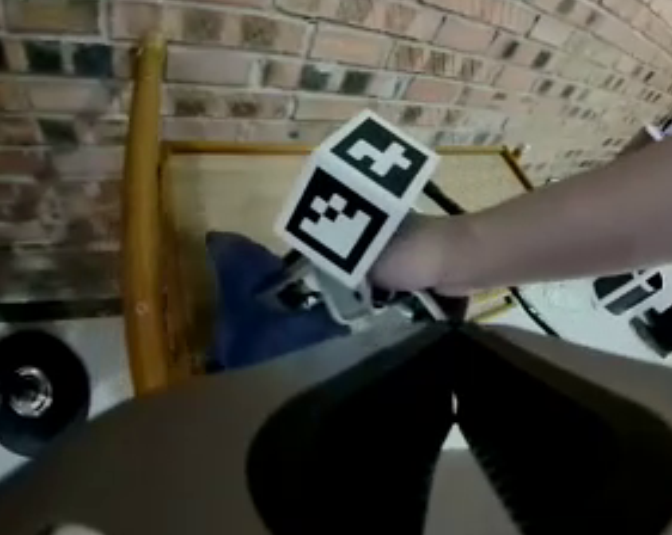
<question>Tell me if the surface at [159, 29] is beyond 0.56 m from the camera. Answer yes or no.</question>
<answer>No</answer>
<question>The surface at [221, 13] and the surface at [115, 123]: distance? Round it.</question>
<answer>Roughly 0.22 m</answer>
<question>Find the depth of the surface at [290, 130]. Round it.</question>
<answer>Roughly 0.57 m</answer>
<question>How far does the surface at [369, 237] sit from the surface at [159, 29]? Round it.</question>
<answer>Roughly 0.37 m</answer>
